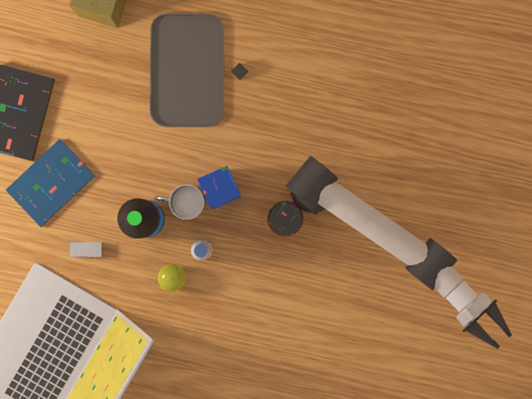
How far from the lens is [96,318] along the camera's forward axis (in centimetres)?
328.8

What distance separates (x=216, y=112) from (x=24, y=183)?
1.557 feet

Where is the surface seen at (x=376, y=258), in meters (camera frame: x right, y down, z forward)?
(0.259, 0.139, 3.308)

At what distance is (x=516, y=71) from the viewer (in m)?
3.318

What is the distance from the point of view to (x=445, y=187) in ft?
10.865

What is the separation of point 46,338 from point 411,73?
1049mm

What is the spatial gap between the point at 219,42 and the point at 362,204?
587mm

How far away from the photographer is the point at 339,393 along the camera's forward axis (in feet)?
10.831

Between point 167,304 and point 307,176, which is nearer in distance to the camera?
point 307,176

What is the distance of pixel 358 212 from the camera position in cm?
298.0

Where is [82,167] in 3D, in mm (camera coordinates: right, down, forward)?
(-425, -74, 3293)

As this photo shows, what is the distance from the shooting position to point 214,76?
3.310 meters

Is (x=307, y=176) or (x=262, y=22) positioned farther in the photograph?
(x=262, y=22)

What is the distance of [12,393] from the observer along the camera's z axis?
328.5 centimetres

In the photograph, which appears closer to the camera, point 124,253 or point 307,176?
point 307,176

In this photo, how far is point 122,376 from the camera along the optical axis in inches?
123.52

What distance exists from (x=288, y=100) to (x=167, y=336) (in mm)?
617
